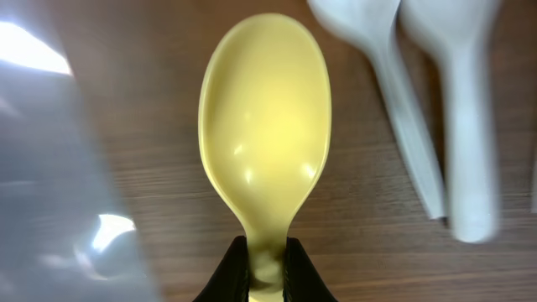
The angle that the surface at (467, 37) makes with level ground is 8 deg.
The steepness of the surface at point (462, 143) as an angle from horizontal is 14 deg.
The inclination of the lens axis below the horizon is 67 deg.
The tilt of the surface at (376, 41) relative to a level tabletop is 1 deg.
